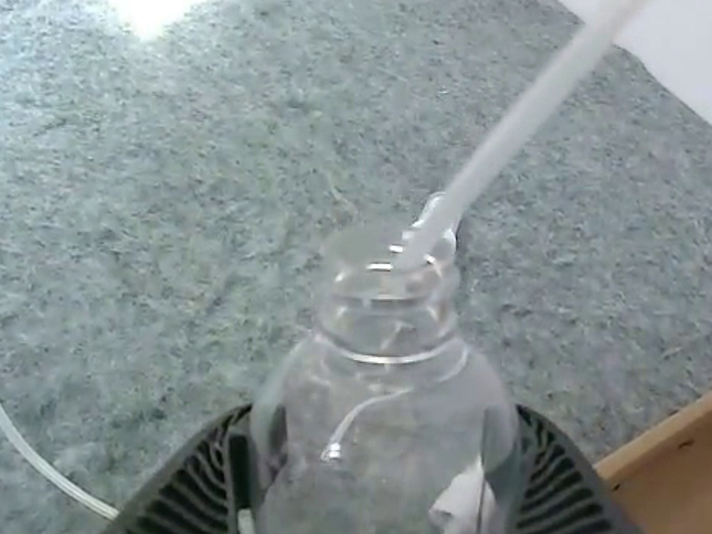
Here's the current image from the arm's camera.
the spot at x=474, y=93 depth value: 0.446 m.
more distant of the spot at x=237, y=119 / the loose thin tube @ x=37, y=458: The spot at x=237, y=119.
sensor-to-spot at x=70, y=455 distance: 0.263 m.
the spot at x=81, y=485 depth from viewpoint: 0.256 m.
